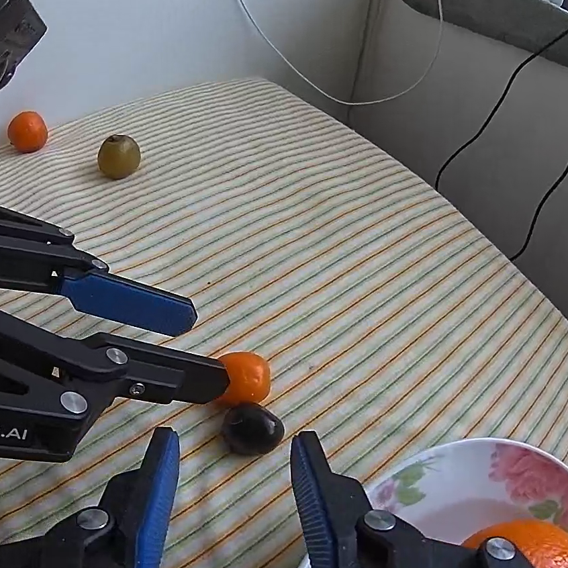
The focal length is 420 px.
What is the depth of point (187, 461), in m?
0.170
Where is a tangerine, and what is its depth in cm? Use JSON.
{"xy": [246, 376], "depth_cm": 17.6}
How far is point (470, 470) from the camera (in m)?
0.145
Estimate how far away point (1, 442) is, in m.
0.082
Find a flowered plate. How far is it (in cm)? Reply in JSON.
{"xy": [430, 460], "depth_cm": 14.2}
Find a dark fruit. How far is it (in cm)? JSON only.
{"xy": [253, 428], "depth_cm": 16.2}
